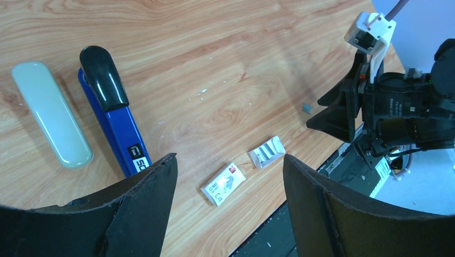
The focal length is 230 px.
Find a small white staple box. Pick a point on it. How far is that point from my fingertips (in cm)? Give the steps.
Where the fingertips would meet: pixel (229, 157), depth: about 14.9 cm
Small white staple box: pixel (228, 179), depth: about 30.8 cm
Forward = object depth - fingertip depth = 30.8 - 14.9 = 15.9 cm
Right of the fingertips: about -0.3 cm
Down from the fingertips: about 4.7 cm
Straight-line distance = sqrt(forward^2 + right^2 + down^2) = sqrt(15.9^2 + (-0.3)^2 + 4.7^2) = 16.6 cm
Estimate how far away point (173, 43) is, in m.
0.33
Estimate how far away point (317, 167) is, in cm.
41.5
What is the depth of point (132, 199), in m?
0.08
